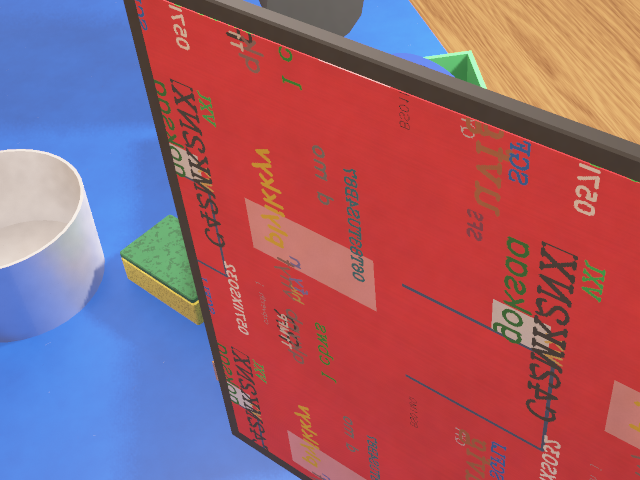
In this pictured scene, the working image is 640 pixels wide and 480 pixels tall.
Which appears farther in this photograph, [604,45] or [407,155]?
[604,45]

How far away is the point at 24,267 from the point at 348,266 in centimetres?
48.9

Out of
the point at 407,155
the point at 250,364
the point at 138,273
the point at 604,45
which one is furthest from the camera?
the point at 604,45

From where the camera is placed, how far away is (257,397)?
629mm

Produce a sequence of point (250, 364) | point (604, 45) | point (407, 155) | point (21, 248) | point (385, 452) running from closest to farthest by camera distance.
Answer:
point (407, 155)
point (385, 452)
point (250, 364)
point (21, 248)
point (604, 45)

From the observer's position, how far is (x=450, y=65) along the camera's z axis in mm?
1079

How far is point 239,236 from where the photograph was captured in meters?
0.519

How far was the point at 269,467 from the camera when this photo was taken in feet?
2.659

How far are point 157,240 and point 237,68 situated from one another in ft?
1.790

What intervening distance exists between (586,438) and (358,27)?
90.5 cm

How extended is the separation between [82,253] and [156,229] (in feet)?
0.255

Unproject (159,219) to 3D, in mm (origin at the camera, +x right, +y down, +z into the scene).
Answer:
(-166, -21, 1036)

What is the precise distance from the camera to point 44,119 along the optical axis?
3.864 ft

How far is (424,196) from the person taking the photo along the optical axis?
40.3cm

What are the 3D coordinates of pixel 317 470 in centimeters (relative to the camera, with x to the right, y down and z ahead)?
(-0.2, 14.7, 63.8)

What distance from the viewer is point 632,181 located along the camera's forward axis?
1.079 feet

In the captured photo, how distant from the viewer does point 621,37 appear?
9.260ft

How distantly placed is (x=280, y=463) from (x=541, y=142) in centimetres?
38.8

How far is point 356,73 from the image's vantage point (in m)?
0.385

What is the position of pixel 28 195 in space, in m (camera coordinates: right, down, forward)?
(-0.297, -0.045, 1.021)

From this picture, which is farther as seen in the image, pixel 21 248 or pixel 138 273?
pixel 21 248

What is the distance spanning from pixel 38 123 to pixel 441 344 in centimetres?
83.2
